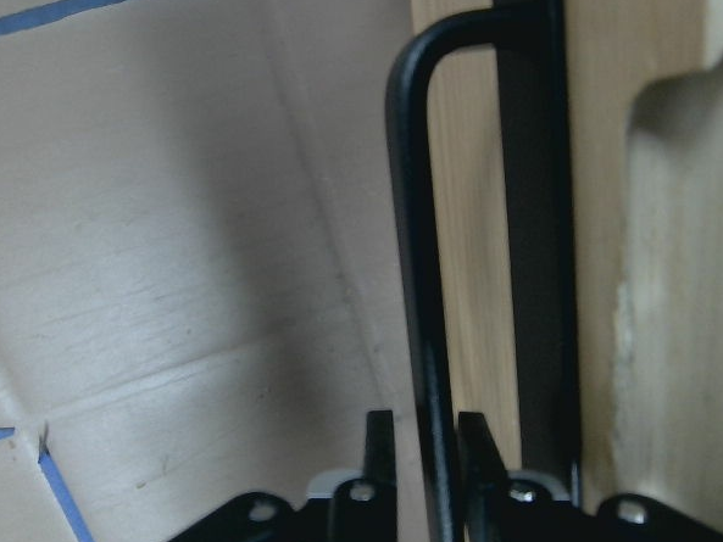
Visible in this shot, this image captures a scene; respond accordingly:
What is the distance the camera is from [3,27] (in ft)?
1.077

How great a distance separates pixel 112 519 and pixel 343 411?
185 millimetres

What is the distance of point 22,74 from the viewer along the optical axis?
0.336 m

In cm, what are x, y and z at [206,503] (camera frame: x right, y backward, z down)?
(-11.5, -42.3, 17.3)

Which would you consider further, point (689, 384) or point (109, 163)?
point (109, 163)

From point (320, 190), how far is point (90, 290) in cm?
16.4

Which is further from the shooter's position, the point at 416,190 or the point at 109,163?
the point at 109,163

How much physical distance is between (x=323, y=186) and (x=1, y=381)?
25.1 cm

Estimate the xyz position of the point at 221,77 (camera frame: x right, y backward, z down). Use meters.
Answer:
(-0.088, -0.354, -0.121)

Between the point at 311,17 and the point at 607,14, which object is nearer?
the point at 607,14

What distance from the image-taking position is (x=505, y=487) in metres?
0.116

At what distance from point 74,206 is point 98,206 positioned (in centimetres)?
1.4

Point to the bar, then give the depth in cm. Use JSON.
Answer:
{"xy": [416, 266], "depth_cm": 13.1}

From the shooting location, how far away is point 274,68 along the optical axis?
0.358 meters

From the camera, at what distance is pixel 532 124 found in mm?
157

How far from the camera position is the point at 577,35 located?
0.132 meters

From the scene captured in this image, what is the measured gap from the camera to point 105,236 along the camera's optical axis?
36.6cm

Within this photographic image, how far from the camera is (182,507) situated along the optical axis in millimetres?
421
